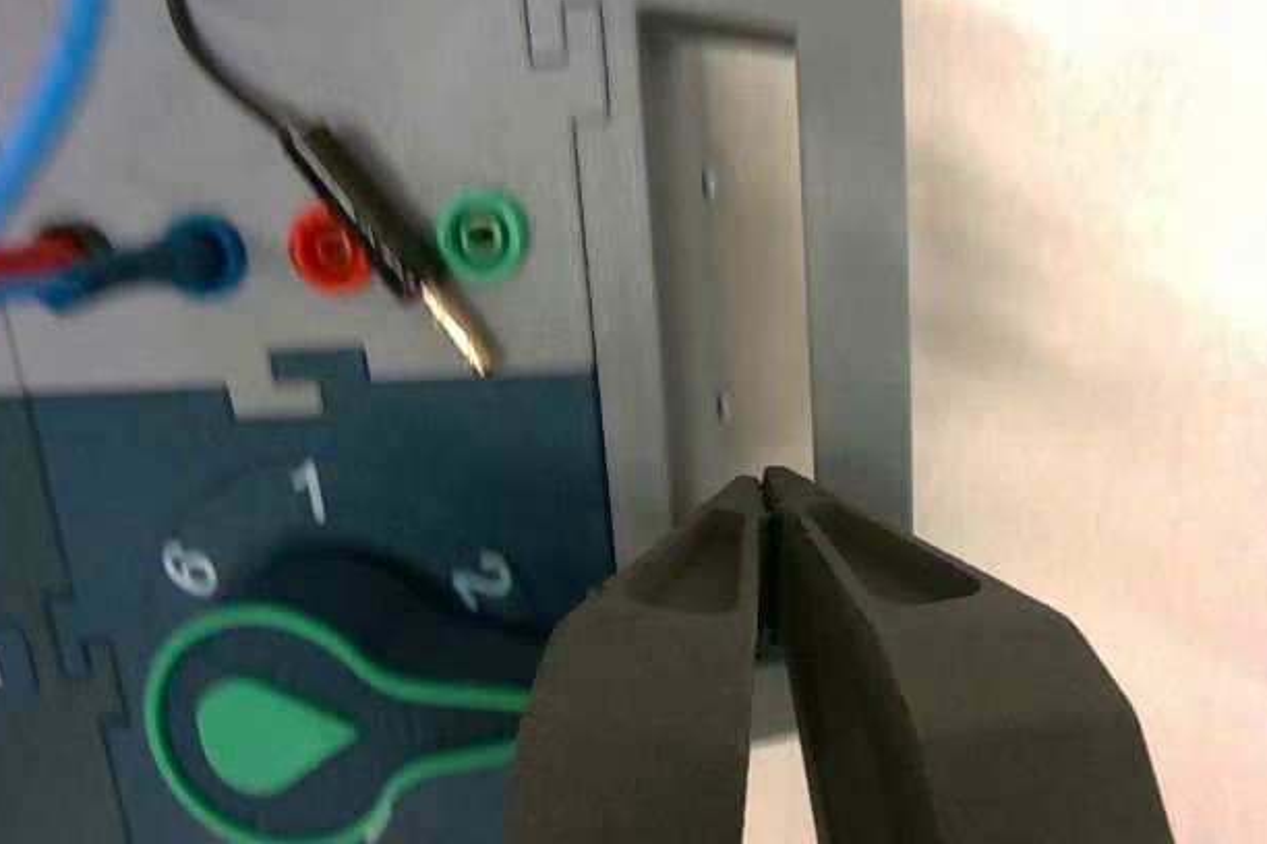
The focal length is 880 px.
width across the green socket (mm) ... 14
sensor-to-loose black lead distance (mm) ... 130
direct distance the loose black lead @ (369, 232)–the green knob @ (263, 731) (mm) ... 78
